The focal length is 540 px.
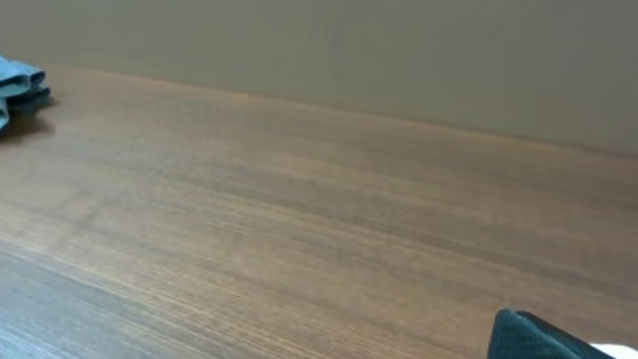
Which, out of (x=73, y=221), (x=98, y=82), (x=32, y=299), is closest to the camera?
(x=32, y=299)

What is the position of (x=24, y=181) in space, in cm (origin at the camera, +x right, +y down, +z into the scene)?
(-28.6, 0.3, 48.9)

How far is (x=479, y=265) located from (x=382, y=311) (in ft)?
0.301

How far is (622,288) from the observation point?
1.332 ft

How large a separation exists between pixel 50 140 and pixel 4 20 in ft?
1.255

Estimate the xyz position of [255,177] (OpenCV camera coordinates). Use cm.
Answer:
(-6.3, -0.3, 51.5)

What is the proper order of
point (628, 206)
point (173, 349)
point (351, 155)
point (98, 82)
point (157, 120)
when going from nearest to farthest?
1. point (173, 349)
2. point (628, 206)
3. point (351, 155)
4. point (157, 120)
5. point (98, 82)

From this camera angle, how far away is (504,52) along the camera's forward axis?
57.3 centimetres

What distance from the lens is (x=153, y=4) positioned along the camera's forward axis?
68.7cm

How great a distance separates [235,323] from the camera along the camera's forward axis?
35.1cm

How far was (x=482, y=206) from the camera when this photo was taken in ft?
1.604

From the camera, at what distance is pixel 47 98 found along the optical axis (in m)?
0.625

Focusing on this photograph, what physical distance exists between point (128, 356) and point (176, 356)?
0.096ft

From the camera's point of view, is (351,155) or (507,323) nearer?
(507,323)

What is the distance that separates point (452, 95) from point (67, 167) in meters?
0.419

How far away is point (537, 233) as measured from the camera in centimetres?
45.8

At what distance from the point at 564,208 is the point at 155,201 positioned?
352 mm

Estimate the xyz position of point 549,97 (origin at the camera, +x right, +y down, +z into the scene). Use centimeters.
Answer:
(23.2, -8.6, 58.2)

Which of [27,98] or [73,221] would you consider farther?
[27,98]

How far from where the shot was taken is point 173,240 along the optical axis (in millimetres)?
425

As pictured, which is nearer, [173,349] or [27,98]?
[173,349]

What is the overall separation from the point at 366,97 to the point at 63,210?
36.4 centimetres

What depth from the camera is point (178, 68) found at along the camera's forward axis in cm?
72.5
